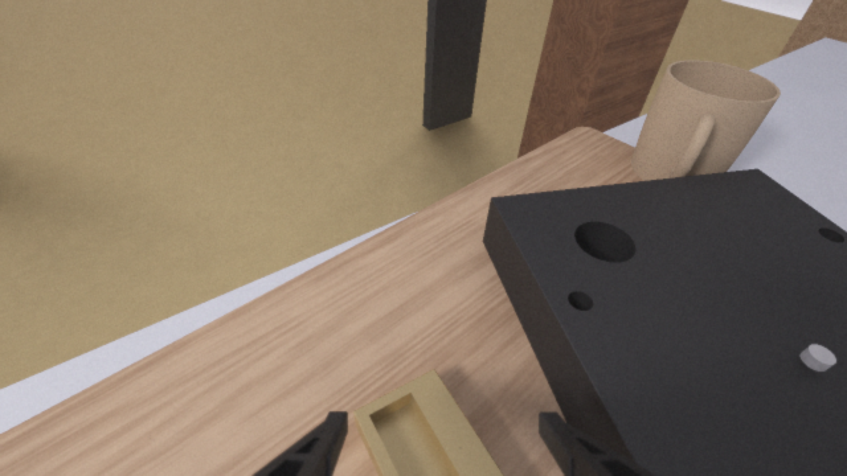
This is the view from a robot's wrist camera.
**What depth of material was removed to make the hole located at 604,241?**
2.3 cm

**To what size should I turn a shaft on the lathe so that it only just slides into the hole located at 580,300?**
1.3 cm

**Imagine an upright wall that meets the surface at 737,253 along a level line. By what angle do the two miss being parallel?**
90°

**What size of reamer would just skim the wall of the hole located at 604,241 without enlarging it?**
3.6 cm

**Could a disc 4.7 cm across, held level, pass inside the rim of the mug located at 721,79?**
Yes

